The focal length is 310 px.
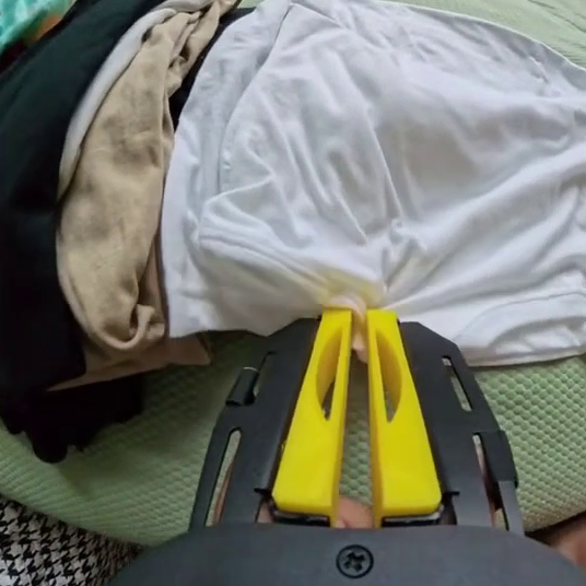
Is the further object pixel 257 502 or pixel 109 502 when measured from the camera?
pixel 109 502

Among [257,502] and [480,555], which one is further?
[257,502]

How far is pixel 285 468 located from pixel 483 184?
223 millimetres

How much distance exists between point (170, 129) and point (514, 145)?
24.4 cm

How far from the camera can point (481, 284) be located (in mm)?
175

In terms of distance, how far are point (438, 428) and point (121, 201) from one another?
0.156 metres

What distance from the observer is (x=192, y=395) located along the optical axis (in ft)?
0.615

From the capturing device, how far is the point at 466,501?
0.050m

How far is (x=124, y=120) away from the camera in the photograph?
135mm

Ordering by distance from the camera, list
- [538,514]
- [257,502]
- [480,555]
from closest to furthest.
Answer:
[480,555], [257,502], [538,514]

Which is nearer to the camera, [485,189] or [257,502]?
[257,502]

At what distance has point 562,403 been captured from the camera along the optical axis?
0.499 feet

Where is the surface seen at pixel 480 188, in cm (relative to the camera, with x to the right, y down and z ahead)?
(13.1, -8.0, 18.8)

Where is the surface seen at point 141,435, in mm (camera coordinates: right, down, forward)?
(-109, 93, 187)

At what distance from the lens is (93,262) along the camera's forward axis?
0.126 meters

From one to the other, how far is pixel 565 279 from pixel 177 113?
30.1cm

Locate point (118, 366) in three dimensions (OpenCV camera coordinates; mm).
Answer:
(-97, 37, 152)

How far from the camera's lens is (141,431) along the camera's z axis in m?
0.187

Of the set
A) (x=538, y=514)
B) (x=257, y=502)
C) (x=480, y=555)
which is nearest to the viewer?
(x=480, y=555)

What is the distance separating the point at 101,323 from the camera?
122 mm

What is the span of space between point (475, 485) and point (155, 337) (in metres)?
0.138

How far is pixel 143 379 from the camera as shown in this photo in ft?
0.635

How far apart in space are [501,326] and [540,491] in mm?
136
